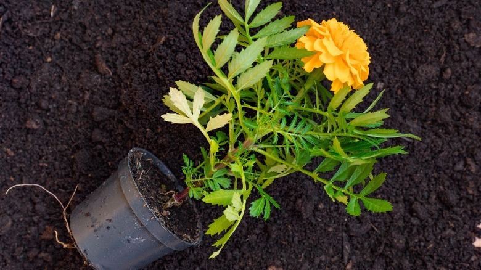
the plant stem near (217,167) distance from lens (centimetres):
68
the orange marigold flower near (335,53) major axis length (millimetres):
72
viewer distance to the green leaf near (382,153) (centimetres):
59
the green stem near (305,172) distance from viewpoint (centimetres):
63
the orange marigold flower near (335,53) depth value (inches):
24
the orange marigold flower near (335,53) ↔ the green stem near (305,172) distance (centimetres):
11
